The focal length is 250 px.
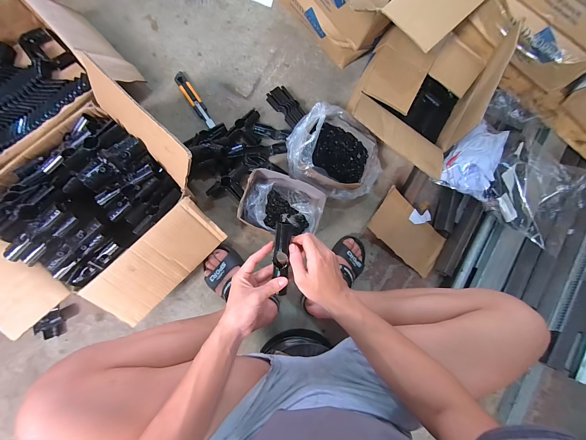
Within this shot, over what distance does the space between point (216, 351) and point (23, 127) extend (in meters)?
0.707

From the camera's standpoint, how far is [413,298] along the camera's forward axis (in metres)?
0.532

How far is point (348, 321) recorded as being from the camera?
423mm

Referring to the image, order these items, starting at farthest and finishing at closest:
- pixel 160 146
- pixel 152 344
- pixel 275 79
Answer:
pixel 275 79 > pixel 160 146 > pixel 152 344

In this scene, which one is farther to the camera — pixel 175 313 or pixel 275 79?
pixel 275 79

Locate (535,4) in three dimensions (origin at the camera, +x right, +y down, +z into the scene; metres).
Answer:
(0.522, -0.464, 0.546)

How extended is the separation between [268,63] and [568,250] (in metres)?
1.071

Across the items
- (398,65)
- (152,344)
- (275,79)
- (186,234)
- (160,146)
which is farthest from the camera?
(275,79)

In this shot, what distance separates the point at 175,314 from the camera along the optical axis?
68.1 centimetres

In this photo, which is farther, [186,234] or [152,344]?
[186,234]

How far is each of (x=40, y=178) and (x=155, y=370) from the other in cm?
46.2

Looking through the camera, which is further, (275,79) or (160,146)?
(275,79)

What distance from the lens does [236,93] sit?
74.7 centimetres

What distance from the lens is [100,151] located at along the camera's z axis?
0.527 meters

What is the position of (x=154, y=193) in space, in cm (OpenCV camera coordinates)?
(-30.4, -5.9, 55.6)

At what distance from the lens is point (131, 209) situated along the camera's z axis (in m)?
0.546

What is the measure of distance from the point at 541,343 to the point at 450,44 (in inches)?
29.59

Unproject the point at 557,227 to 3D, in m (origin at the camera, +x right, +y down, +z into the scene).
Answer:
(0.710, 0.021, 0.681)

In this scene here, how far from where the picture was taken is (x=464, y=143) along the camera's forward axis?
71.0cm

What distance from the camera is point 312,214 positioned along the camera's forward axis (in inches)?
27.64

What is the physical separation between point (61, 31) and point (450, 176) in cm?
103.1

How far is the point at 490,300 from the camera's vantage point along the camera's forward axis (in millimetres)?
468

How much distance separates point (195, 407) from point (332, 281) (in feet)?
0.896
